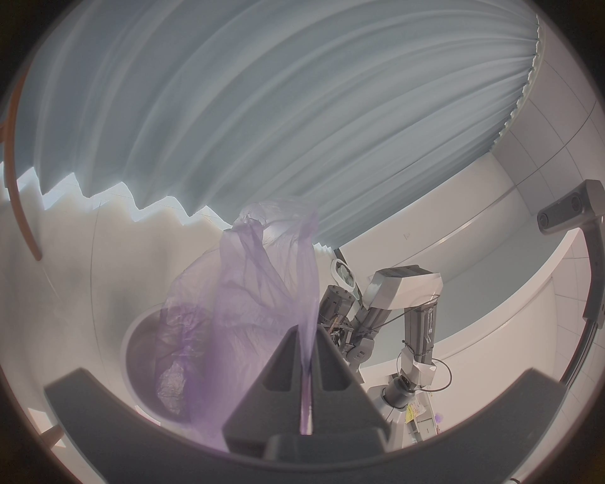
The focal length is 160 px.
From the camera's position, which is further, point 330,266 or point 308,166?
point 330,266

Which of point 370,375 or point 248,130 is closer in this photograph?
point 248,130

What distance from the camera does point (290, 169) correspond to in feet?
1.98

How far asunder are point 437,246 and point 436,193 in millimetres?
644

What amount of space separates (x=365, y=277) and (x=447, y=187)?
153.5 centimetres

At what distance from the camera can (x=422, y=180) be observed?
1189mm

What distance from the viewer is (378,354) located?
1.00 m

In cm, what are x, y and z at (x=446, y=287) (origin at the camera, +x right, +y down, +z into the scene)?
(178.6, 54.8, 157.4)

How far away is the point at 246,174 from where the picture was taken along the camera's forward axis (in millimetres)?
591

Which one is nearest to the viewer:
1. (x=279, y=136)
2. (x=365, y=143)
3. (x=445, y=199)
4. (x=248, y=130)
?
(x=248, y=130)

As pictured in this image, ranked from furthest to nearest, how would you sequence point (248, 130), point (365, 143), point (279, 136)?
point (365, 143) > point (279, 136) > point (248, 130)

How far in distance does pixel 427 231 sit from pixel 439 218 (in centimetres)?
22.2

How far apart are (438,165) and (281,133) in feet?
4.51

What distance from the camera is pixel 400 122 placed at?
1.806 ft

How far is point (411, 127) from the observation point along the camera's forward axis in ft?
1.92

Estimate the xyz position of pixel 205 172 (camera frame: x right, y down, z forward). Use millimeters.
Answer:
(-322, -237, 470)

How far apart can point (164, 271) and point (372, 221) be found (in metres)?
1.81

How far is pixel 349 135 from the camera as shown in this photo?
1.732 feet

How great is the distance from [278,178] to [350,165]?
1.127 feet

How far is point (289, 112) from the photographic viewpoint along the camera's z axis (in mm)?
378

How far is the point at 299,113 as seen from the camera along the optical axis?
383 millimetres

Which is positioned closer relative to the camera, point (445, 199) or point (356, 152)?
point (356, 152)

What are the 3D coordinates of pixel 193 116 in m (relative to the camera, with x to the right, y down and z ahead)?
(-0.239, -0.276, 0.257)
